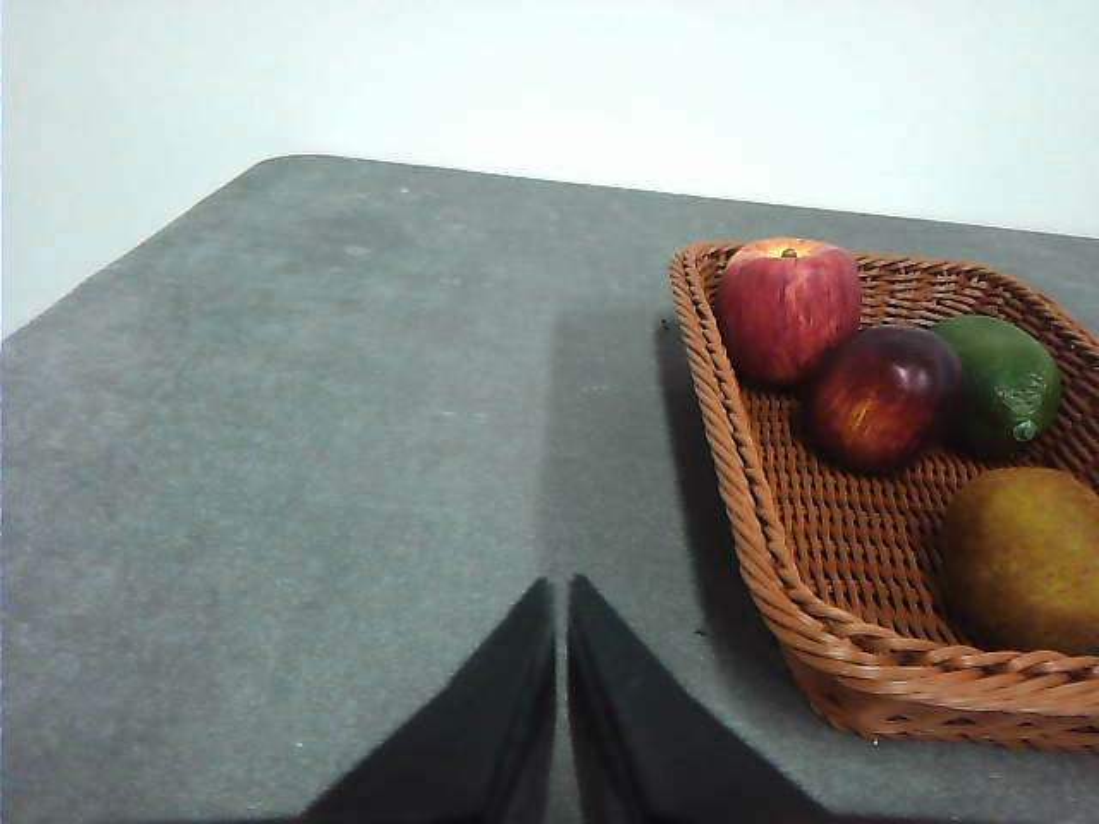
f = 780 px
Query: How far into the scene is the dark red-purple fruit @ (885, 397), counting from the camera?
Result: 31.7 cm
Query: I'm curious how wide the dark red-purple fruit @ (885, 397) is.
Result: 5.6 cm
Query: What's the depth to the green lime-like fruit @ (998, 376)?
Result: 33.9 cm
